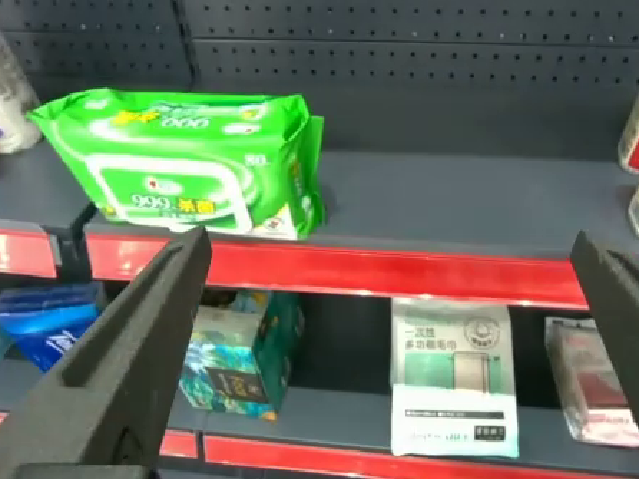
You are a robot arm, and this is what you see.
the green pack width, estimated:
0.103 metres
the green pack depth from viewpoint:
0.324 metres
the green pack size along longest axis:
0.187 metres
